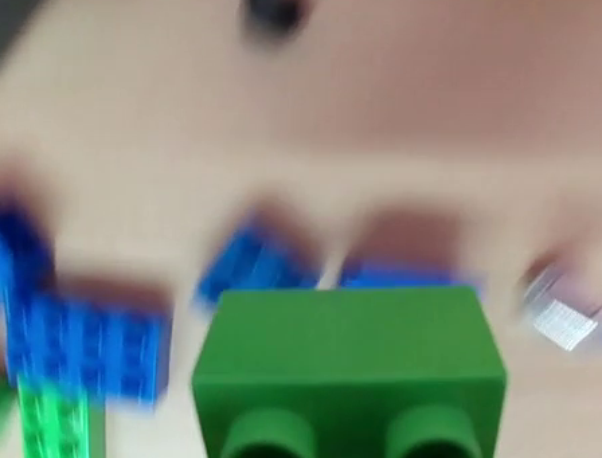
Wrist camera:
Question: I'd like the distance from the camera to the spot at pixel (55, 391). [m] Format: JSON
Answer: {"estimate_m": 0.190}

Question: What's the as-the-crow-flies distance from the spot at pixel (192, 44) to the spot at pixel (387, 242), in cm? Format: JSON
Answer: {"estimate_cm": 10.1}

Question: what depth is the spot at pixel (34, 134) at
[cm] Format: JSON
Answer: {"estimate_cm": 20.4}

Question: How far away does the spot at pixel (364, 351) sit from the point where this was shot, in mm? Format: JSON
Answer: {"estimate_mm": 56}

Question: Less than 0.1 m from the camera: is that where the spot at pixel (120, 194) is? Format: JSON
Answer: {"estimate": false}

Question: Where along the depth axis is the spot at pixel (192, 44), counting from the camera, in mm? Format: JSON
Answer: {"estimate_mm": 198}

